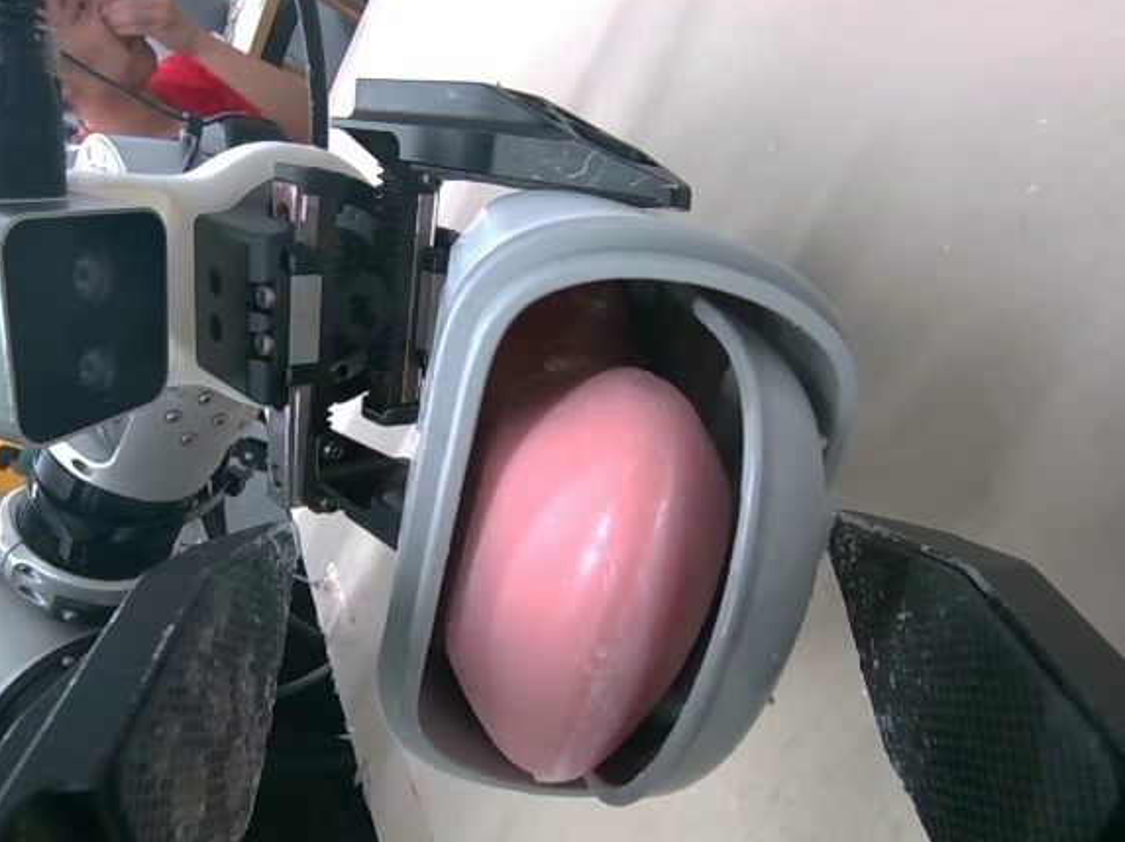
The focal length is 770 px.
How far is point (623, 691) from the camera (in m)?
0.068
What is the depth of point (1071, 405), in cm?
11.3
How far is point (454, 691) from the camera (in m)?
0.087
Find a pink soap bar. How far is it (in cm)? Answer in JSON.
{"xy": [584, 562], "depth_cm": 6.6}
